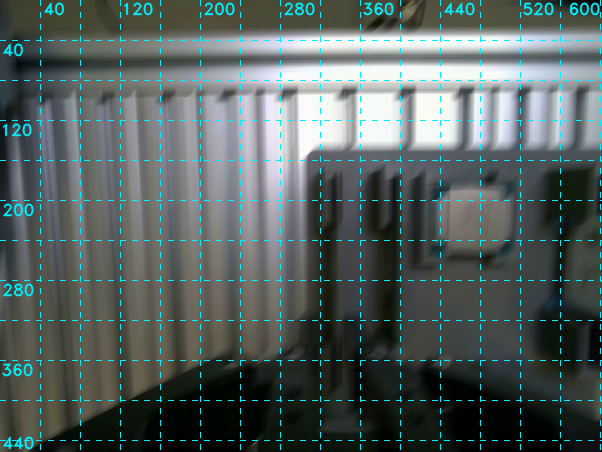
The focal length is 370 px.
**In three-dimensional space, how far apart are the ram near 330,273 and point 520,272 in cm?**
13.1 cm.

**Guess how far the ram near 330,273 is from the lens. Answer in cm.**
24.6 cm.

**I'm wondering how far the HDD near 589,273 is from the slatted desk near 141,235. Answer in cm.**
28.8 cm.

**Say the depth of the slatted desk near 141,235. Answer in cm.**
25.3 cm.

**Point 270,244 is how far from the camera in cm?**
25.5 cm.

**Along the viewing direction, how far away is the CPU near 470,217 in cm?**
23.4 cm.

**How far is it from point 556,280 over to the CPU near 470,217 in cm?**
8.3 cm.

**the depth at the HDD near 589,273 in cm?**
22.4 cm.

